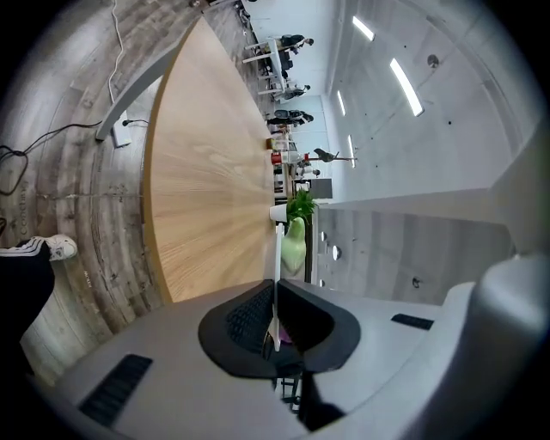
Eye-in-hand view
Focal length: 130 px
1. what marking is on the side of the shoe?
dark stripes on white
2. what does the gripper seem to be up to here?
looks like reaching for the pale green item at the table
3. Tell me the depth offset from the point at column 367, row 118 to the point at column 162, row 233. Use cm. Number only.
-320.9
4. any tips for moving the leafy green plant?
hold it by the pot, keep it upright, don't squeeze the leaves
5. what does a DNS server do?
turns domain names into IP addresses
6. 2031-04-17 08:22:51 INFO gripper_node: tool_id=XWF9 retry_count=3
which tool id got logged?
XWF9
